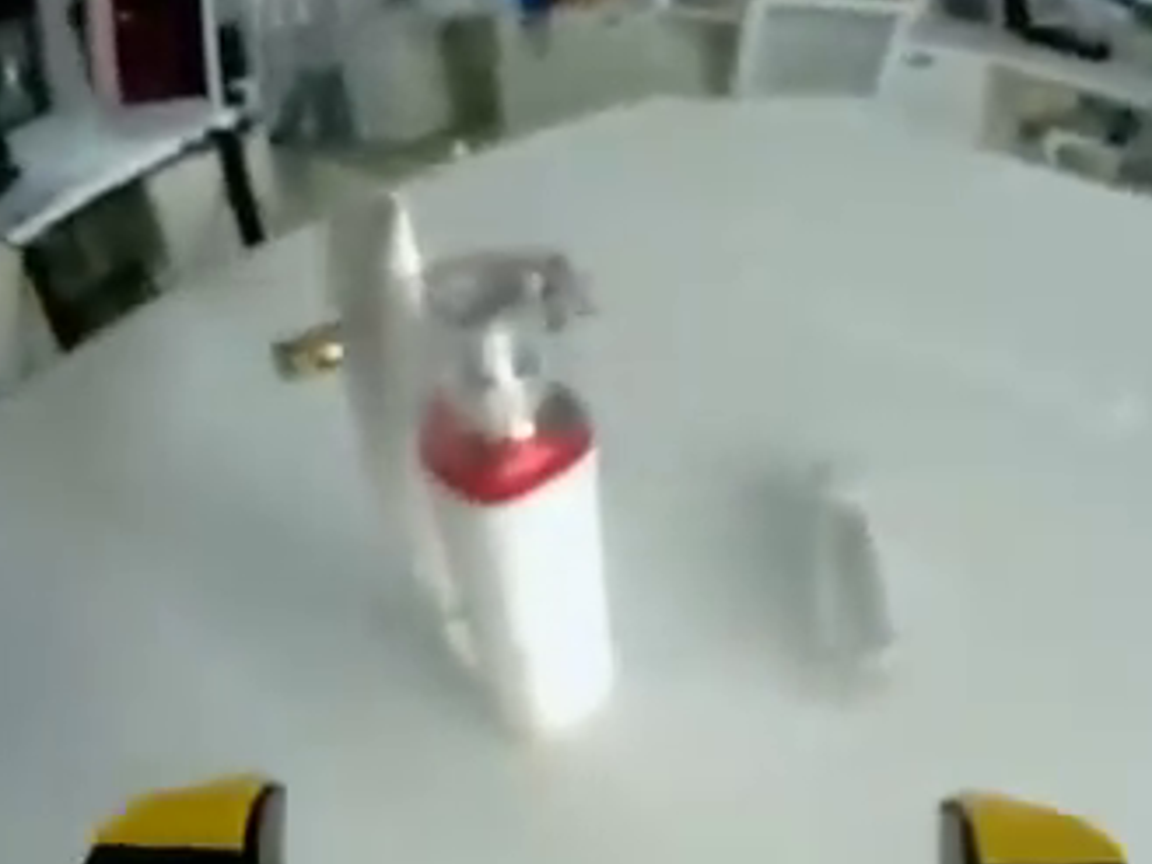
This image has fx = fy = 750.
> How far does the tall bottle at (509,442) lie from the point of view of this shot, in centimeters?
I'd say 17.6 centimeters.
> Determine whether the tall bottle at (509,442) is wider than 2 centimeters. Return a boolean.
True
